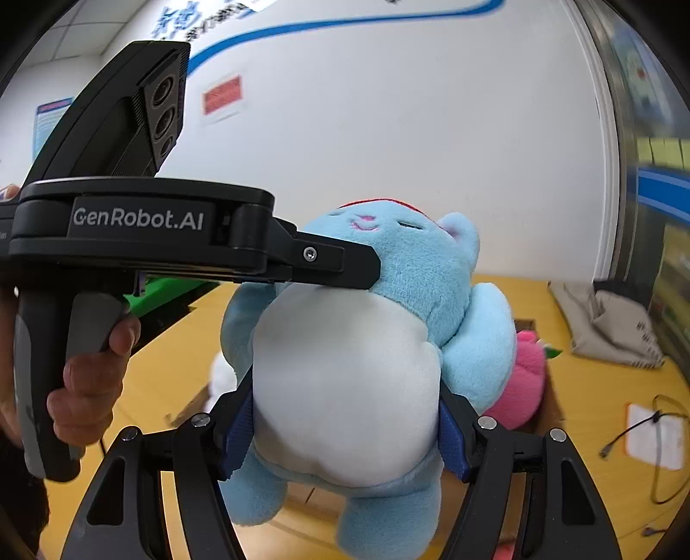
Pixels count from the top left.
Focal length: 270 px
camera-to-red-and-white sign near [222, 99] distance (m): 0.79
point [394, 299] range from camera (m): 0.12
point [384, 351] observed depth (m): 0.10
camera depth of point [186, 137] (m): 0.93
